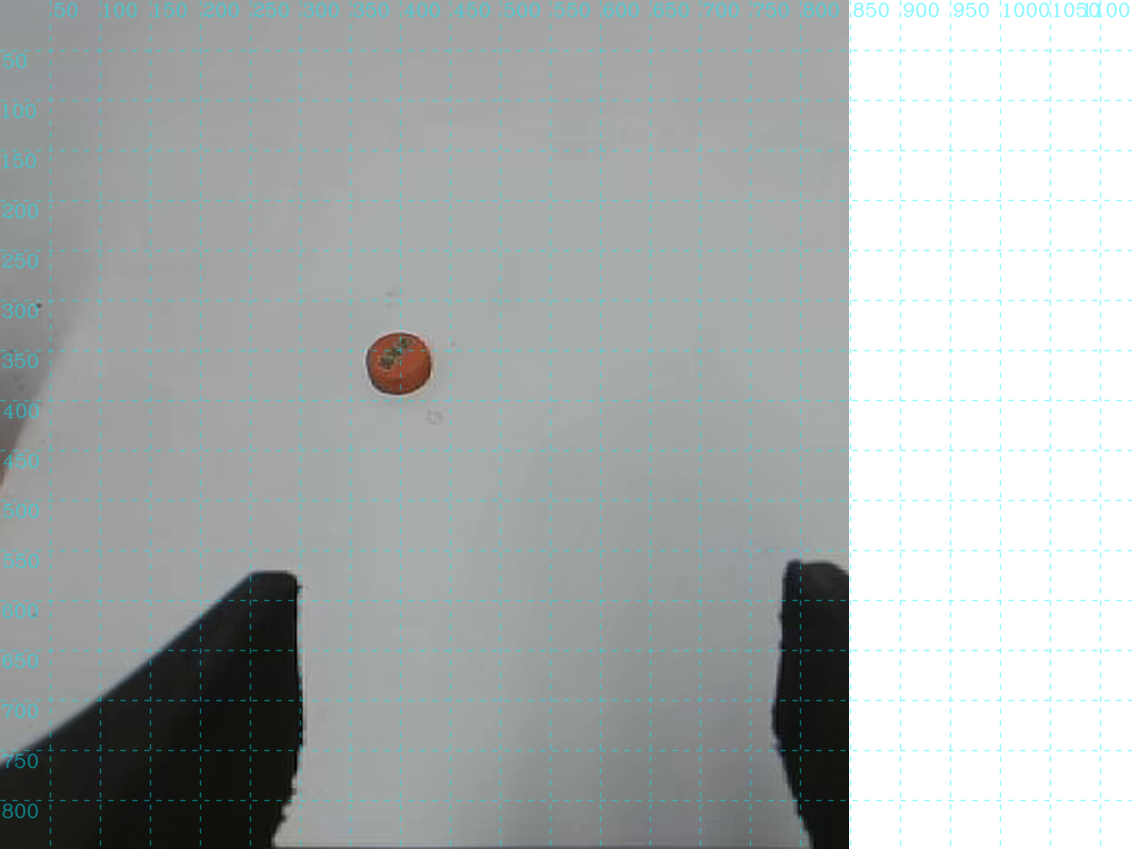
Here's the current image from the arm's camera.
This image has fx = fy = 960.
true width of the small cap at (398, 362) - 2.9 centimetres
